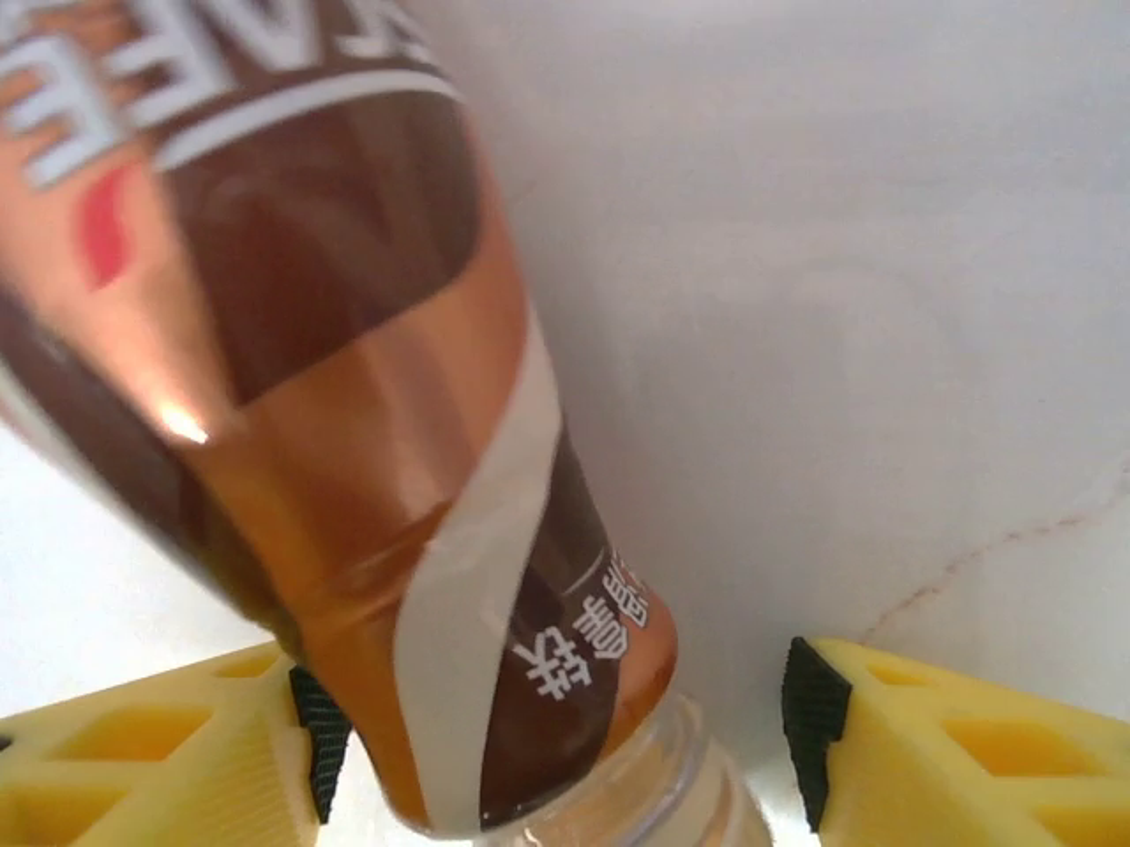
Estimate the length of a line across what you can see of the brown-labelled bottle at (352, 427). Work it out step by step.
Actual size ≈ 3.9 cm
Endpoints: (129, 519), (547, 349)
Apparent size = √((547 − 129)² + (519 − 349)²) = 451 px
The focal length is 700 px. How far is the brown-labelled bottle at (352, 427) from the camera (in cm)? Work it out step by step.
Depth = focal length × actual size / apparent size = 700 × 3.9 / 451 = 6.1 cm
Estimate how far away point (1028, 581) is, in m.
0.09
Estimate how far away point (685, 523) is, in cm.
9.6
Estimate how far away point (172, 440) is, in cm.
5.5
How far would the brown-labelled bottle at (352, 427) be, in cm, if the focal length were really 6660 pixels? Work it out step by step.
Depth = focal length × actual size / apparent size = 6660 × 3.9 / 451 = 57.6 cm
